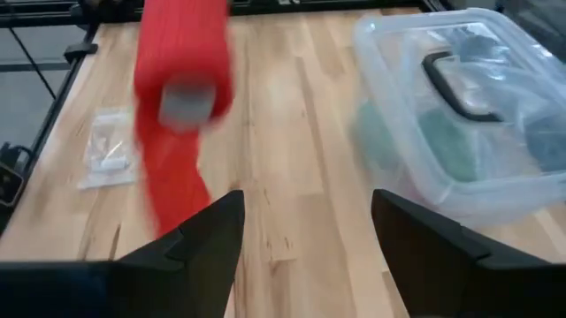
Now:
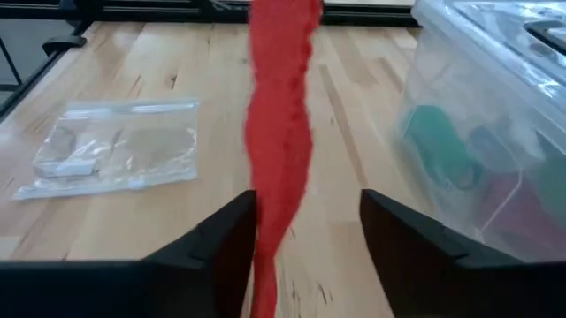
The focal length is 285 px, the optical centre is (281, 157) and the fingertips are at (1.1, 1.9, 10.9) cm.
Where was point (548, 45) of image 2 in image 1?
[430, 78]
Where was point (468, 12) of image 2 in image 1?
[384, 47]
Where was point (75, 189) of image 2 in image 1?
[116, 179]
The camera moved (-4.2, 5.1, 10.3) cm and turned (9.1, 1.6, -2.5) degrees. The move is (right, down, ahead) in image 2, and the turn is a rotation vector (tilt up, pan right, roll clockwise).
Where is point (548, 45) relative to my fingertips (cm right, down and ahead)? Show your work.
Match in image 1: (430, 78)
Lens distortion: small
Without the rotation = (430, 78) rotated by (-9.1, -1.6, 2.5) degrees = (418, 132)
Parallax in x = 418 - 548 = -130 px
Pixels from centre = 418 - 281 = 137 px
Depth = (focal length * move right - pixels from centre * move ahead) / parallax = (285 * (-4.2) - 137 * 10.3) / (-130) = (-1197 - 1411.1) / (-130) = -2608.1 / (-130) = 20.1 cm
Right of the camera ~ 19.1 cm
Down from the camera ~ -8.0 cm
Offset = (right, down, depth) - fingertips = (19.1, -8.0, 20.1) - (1.1, 1.9, 10.9) = (18.0, -9.9, 9.2) cm
Between the fingers? no
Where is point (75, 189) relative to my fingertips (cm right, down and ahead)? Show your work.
Match in image 1: (116, 179)
Lens distortion: small
Without the rotation = (116, 179) rotated by (-9.1, -1.6, 2.5) degrees = (99, 218)
Parallax in y = 218 - 189 = 29 px
Pixels from centre = 218 - 157 = 61 px
Depth = (focal length * move down - pixels from centre * move ahead) / parallax = (285 * 5.1 - 61 * 10.3) / 29 = (1453.5 - 628.3) / 29 = 825.2 / 29 = 28.5 cm
Right of the camera ~ -20.8 cm
Down from the camera ~ 3.2 cm
Offset = (right, down, depth) - fingertips = (-20.8, 3.2, 28.5) - (1.1, 1.9, 10.9) = (-21.9, 1.3, 17.6) cm
Between the fingers? no
